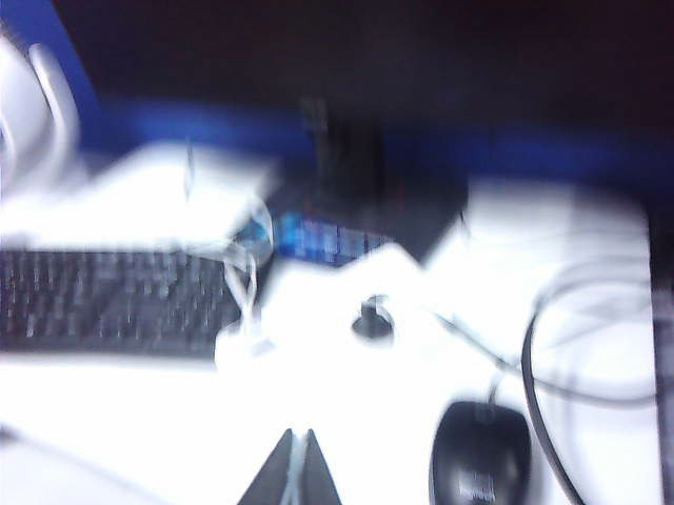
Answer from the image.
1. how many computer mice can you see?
There is one computer mouse in view.
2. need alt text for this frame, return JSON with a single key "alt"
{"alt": "Blurry, overexposed view of a white desk with a black keyboard, a black mouse and some loose cables"}
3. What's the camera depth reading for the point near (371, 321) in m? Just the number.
0.389
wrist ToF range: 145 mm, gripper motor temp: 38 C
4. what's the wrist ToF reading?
145 mm
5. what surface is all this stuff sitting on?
It's sitting on a bright white desk surface.
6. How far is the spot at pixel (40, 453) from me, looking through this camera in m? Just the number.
0.381
